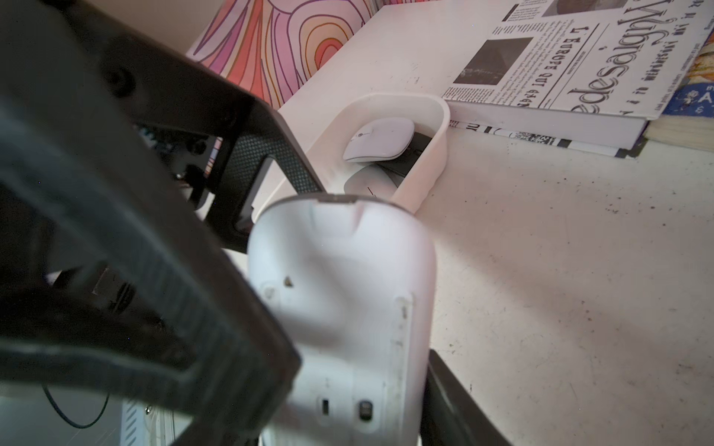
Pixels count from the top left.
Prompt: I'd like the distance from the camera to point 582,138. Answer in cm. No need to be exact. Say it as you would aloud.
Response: twenty-four centimetres

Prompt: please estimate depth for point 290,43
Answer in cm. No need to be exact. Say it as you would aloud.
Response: sixty-two centimetres

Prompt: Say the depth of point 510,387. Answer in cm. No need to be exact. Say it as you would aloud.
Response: eighteen centimetres

